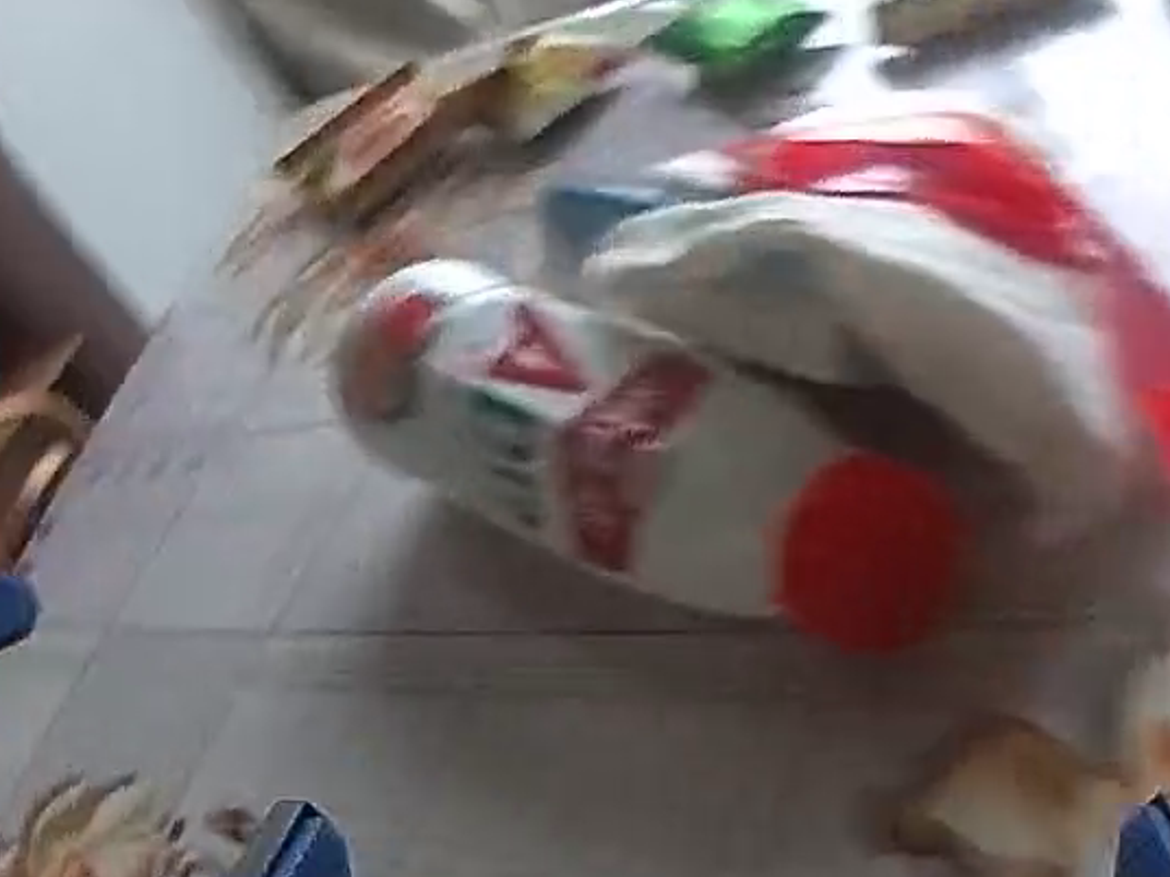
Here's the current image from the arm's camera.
To grasp the bottle at column 682, row 481, what opening width is needed, in meters? Leave out the unit. 0.050
camera to the bottle at column 682, row 481 distance pls
Answer in meters. Leave out the unit. 0.260
